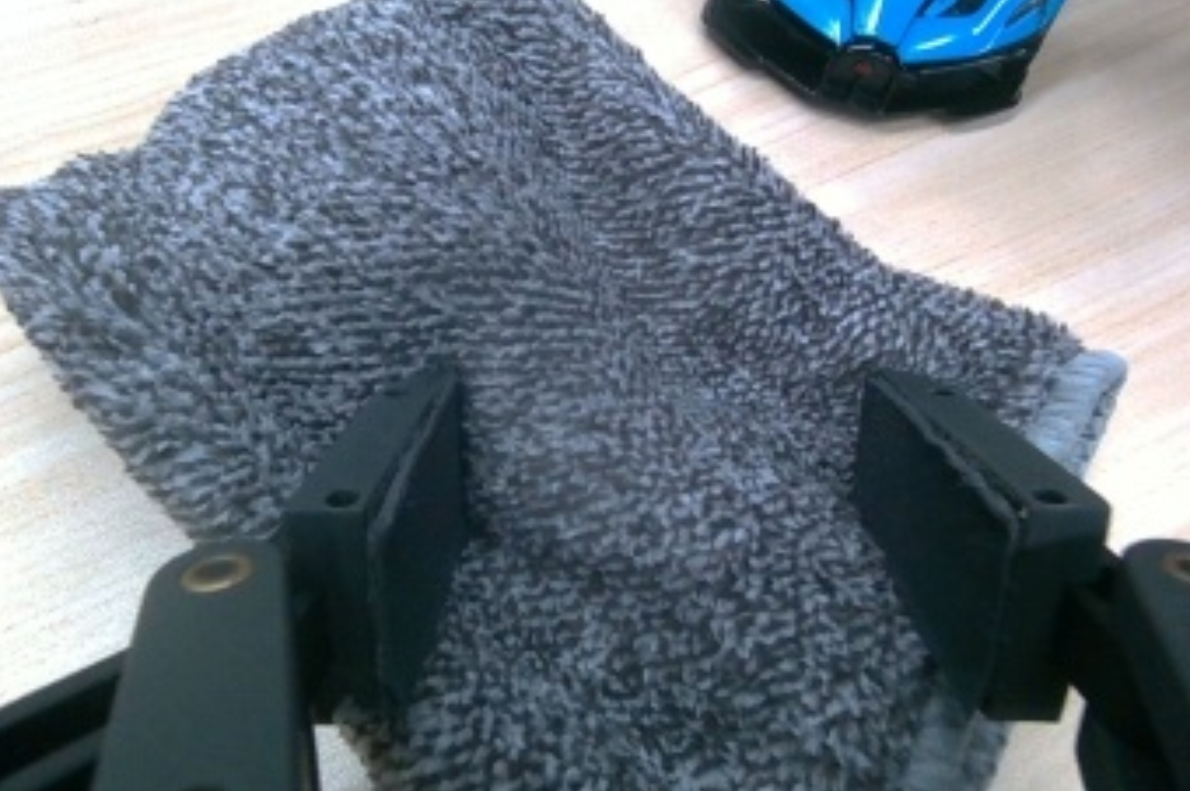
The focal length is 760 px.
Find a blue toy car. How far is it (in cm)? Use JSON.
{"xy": [883, 33], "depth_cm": 14.3}
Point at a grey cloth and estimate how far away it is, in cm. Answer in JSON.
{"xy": [432, 183], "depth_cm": 9.9}
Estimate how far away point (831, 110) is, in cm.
15.7
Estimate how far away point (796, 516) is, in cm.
9.1
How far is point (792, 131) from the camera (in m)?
0.15
